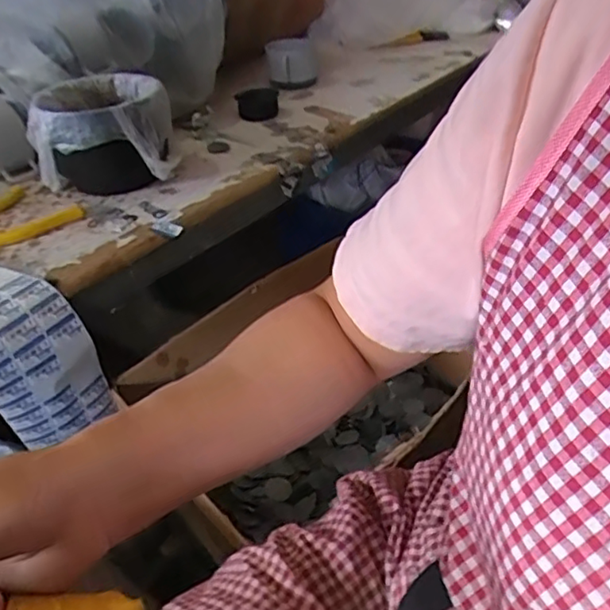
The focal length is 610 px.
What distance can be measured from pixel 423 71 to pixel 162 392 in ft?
3.160

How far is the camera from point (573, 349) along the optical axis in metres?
0.227

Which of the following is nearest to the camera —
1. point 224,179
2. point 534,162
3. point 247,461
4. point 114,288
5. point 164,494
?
point 534,162

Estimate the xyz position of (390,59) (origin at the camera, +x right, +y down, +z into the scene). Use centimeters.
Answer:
(16.2, -46.5, 115.3)

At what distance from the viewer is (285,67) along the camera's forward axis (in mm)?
1036

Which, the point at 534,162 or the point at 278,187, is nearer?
the point at 534,162

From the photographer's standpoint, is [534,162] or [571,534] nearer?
[571,534]

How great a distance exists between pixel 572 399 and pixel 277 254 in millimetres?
1300

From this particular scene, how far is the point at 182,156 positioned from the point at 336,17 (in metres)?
0.662

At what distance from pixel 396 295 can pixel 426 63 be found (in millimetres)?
922

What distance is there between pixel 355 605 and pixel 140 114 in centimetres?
56.1

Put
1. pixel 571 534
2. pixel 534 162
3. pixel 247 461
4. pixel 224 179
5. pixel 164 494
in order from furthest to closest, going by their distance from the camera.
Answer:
pixel 224 179, pixel 247 461, pixel 164 494, pixel 534 162, pixel 571 534

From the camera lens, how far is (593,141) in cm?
23.4

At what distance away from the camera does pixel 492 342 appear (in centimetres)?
27.9

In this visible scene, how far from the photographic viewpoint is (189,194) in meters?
0.743

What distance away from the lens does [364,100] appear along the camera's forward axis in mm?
986

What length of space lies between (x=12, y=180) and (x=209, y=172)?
10.14 inches

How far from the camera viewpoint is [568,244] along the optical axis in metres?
0.243

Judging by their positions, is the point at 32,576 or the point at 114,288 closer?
the point at 32,576

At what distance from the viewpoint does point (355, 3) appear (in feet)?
4.166

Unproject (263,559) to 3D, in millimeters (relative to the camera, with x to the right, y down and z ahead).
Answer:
(-30, 181, 434)

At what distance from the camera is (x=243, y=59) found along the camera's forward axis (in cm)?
106.1

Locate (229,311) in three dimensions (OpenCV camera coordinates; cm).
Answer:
(-9.9, 0.9, 80.6)
